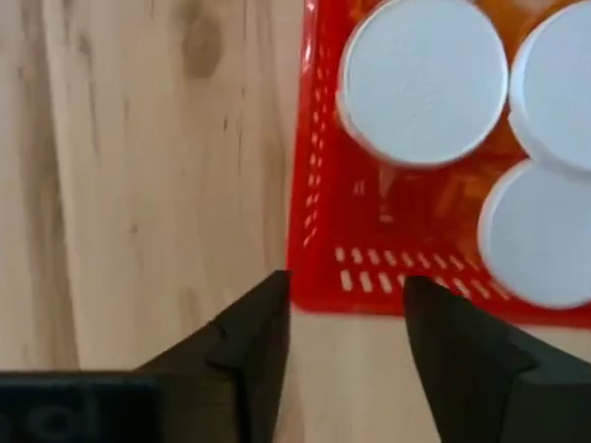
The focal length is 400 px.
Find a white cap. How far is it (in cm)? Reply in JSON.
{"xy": [562, 219], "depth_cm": 11.2}
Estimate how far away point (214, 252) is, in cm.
17.7
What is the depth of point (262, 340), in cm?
6.9
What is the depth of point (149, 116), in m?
0.170
